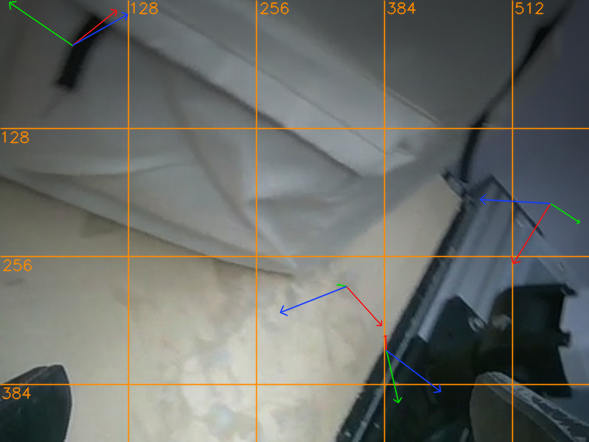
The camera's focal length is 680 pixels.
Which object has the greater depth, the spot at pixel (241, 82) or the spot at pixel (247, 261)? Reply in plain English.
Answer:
My answer is the spot at pixel (247, 261).
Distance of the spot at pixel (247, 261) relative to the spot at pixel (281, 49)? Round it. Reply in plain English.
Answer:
Roughly 0.21 m in a straight line.
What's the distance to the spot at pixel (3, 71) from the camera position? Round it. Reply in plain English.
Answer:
It's about 0.40 m away.
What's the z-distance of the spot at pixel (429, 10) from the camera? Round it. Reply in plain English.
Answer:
The spot at pixel (429, 10) sits about 0.35 m away.
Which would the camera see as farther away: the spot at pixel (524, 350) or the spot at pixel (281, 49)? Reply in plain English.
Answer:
The spot at pixel (524, 350), I'd say.
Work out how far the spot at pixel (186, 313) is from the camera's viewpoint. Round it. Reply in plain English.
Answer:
Roughly 0.51 m from the viewpoint.
